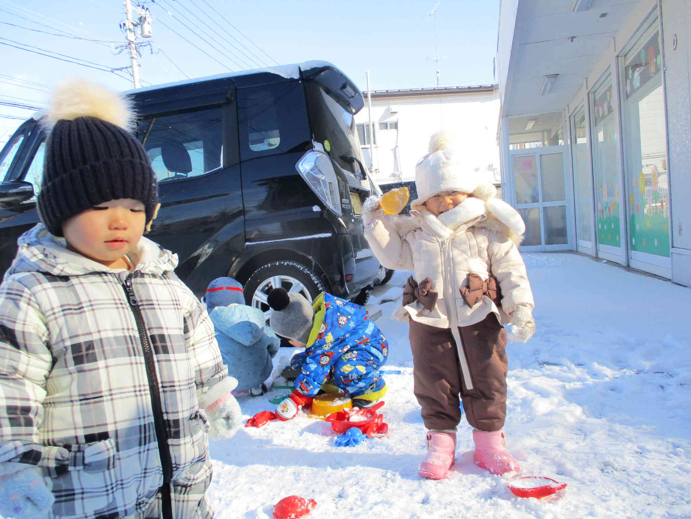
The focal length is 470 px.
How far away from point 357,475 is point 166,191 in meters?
2.96

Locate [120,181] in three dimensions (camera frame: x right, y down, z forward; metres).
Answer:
(-0.54, -0.19, 1.13)

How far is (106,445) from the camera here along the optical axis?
1.02 m

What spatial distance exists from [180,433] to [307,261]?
2.70 m

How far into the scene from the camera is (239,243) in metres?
3.87

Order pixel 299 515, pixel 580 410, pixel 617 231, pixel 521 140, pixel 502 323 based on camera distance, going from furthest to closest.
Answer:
pixel 521 140 > pixel 617 231 > pixel 580 410 > pixel 502 323 > pixel 299 515

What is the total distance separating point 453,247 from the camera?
2000 millimetres

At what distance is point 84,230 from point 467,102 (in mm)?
25740

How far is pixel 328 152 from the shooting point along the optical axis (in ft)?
13.0

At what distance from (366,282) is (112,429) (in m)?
3.26

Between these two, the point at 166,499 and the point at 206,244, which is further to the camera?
the point at 206,244

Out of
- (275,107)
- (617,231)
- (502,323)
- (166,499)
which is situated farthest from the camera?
(617,231)

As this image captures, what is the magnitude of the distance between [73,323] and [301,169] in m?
2.83

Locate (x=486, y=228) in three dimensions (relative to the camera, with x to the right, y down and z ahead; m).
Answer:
(0.61, -0.13, 2.04)

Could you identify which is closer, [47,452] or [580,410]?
[47,452]

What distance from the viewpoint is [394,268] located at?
226cm

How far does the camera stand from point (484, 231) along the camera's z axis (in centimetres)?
203

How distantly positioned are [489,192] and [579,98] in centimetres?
913

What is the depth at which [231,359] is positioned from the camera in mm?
3008

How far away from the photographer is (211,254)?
3.91 m

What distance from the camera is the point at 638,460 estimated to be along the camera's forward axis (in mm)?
1882

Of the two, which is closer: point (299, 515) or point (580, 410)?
point (299, 515)

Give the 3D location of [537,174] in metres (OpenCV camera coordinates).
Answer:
(4.53, -2.01, 11.05)
